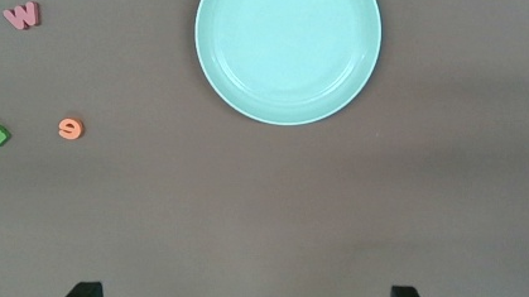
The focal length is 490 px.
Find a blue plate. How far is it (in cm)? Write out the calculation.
Pixel: (287, 17)
Opposite edges: (196, 32), (380, 32)
Span in pixels = 380 - 196 = 184 px
True span ≈ 19.7 cm
Distance = focal length * true span / span in pixels = 490 * 19.7 / 184 = 52.5 cm
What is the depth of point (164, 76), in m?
0.559
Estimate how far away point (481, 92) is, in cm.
56.7
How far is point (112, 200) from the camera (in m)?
0.610
